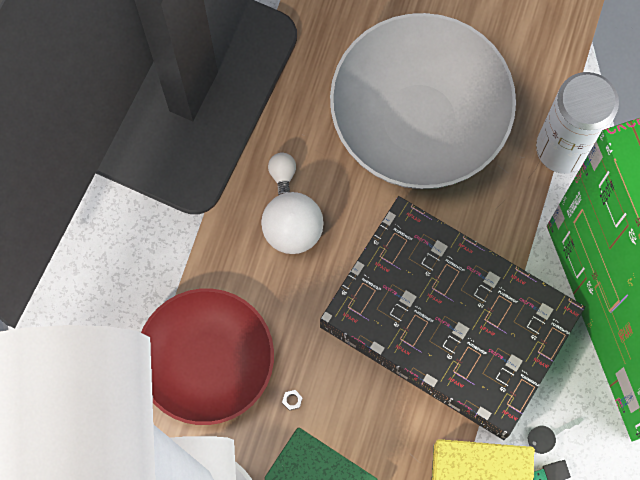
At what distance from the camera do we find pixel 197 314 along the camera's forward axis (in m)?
1.291

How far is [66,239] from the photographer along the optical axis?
4.328 ft

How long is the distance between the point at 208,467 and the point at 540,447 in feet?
1.141

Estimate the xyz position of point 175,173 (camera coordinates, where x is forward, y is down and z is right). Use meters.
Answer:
(1.323, -0.062, -0.136)

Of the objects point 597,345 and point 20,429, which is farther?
point 597,345

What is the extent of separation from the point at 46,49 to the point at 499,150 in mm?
475

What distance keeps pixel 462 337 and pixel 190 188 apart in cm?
29.0

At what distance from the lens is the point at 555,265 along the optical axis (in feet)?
4.302

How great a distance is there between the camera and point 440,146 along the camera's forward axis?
4.379ft

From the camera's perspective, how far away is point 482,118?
133.0cm

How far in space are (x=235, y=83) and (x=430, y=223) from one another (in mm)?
236

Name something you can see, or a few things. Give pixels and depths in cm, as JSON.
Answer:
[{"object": "can", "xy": [576, 121], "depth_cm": 120.4}, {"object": "key", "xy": [547, 436], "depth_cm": 126.8}]

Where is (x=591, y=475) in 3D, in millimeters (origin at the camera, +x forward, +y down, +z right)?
(1262, 211, 243)

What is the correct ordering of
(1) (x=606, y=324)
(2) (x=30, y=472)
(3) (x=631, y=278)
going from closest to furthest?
1. (2) (x=30, y=472)
2. (3) (x=631, y=278)
3. (1) (x=606, y=324)

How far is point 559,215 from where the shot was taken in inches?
49.59

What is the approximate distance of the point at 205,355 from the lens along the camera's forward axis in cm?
128.5

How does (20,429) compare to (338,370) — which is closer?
(20,429)

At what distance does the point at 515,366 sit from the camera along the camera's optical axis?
124.2cm
